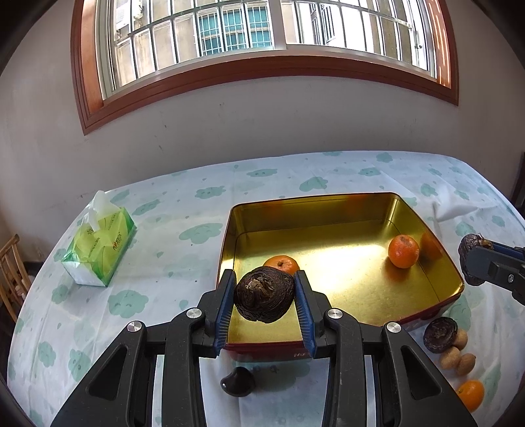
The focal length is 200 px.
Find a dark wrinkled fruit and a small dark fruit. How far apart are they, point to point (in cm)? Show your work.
Dark wrinkled fruit: at (262, 292), depth ≈ 10.3 cm
Small dark fruit: at (238, 381), depth ≈ 11.8 cm
Difference in the image plane ≈ 8.6 cm
Depth difference = 11.8 − 10.3 = 1.5 cm
Total distance = √(difference in the image plane² + depth difference²) = √(8.6² + 1.5²) = 8.7 cm
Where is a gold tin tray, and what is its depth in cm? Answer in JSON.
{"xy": [315, 200], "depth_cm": 25.4}
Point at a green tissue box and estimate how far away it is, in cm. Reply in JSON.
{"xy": [100, 250], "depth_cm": 21.8}
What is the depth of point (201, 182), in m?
0.437
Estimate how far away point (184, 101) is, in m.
0.499
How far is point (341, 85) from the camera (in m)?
0.482
